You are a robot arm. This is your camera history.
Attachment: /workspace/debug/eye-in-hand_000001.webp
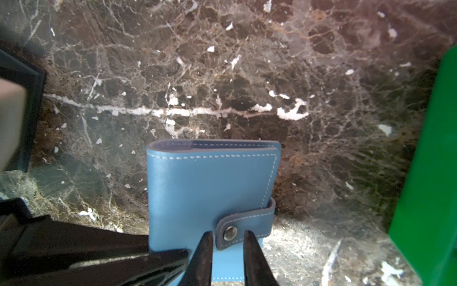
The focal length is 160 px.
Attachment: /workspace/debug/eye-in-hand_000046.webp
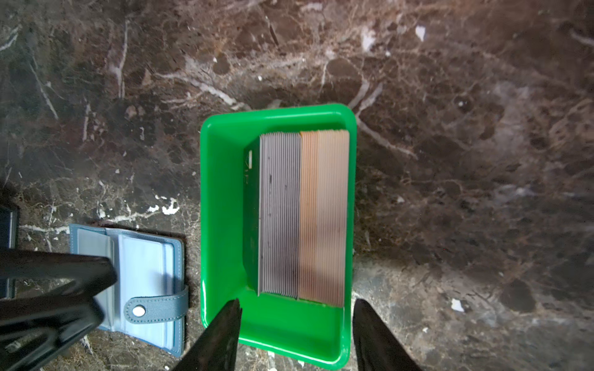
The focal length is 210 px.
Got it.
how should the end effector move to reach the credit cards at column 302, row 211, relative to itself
Right 0.2 inches, up 1.1 inches and forward 1.3 inches.

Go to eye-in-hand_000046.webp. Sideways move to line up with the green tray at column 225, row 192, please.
Left 1.8 inches.

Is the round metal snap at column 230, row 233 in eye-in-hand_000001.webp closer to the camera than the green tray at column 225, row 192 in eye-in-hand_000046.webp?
Yes.

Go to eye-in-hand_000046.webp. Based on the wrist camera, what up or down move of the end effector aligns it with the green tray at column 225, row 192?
Up 0.9 inches.

